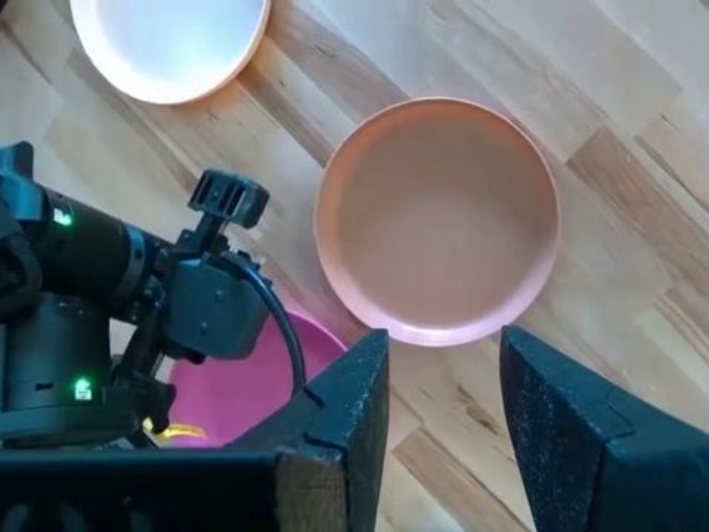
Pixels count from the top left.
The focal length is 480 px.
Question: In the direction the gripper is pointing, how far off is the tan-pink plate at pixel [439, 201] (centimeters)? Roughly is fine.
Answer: around 27 centimeters

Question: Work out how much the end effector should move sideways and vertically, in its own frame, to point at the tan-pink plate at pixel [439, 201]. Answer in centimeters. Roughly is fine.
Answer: right: 2 centimeters / down: 3 centimeters

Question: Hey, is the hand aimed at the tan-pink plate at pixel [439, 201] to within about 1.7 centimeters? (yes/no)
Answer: no

